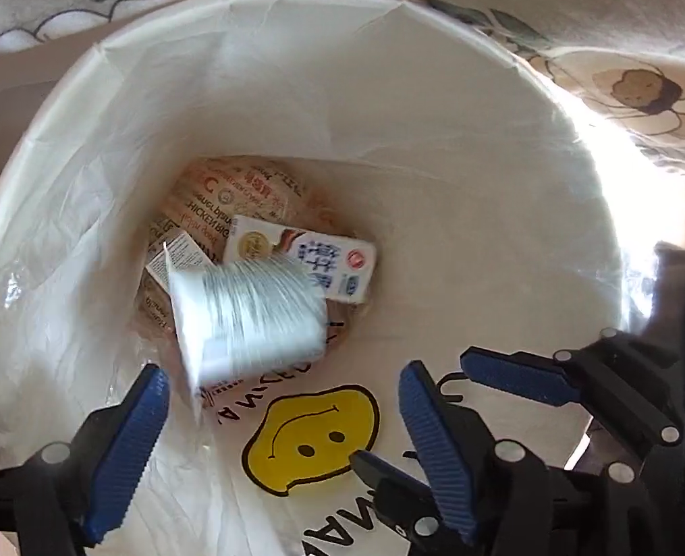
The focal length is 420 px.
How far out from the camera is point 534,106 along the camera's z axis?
0.125 meters

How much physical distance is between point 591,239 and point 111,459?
0.191m

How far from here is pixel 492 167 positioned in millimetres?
174

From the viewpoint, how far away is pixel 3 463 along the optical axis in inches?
2.84

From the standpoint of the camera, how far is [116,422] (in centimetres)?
8.1

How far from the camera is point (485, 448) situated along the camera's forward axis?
0.269ft

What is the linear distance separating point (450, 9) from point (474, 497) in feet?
0.390

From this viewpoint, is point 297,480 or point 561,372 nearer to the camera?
point 561,372

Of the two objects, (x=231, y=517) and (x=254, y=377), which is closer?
(x=231, y=517)

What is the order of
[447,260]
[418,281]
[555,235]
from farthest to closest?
[418,281]
[447,260]
[555,235]

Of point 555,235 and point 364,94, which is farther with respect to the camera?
point 555,235

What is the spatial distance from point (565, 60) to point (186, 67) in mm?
118

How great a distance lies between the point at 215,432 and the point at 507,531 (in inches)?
9.41

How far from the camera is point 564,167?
14.4cm

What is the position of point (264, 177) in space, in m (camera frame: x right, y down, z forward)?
(-0.068, -0.090, 0.358)

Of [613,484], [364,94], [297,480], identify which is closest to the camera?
[613,484]

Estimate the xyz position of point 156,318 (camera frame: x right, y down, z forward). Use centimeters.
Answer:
(-14.2, 3.2, 29.4)

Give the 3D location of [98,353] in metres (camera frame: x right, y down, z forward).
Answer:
(-0.108, 0.035, 0.160)

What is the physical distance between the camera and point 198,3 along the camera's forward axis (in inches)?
2.95

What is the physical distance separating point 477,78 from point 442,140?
54 mm

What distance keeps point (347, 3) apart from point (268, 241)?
24.5 centimetres

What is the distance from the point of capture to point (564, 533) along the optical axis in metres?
0.067

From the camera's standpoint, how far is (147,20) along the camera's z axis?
0.072 metres
